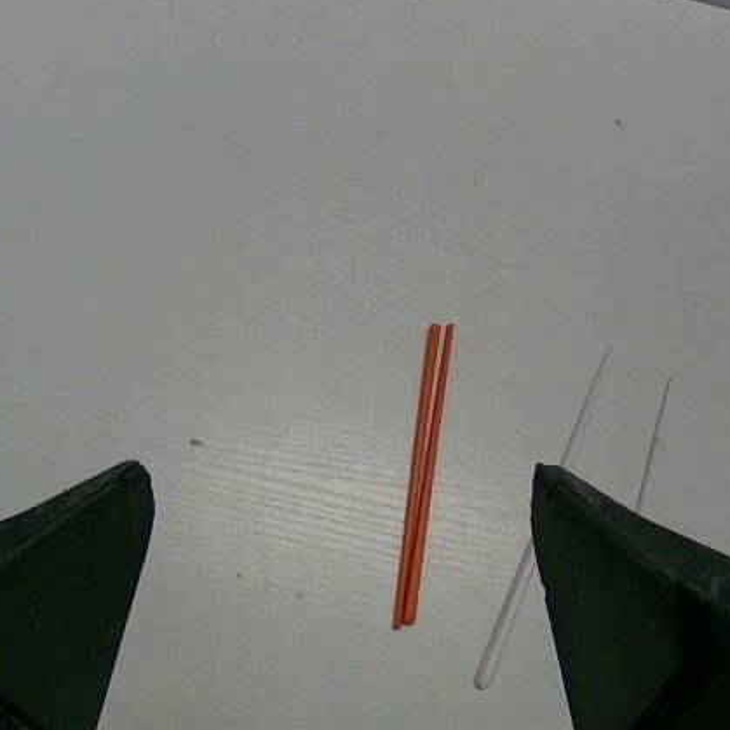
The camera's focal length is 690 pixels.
- left/right shift for the red-orange chopstick at (432, 333): Right 4.8 cm
- the red-orange chopstick at (432, 333) forward separation from the gripper tips along the tool axis: 23.1 cm
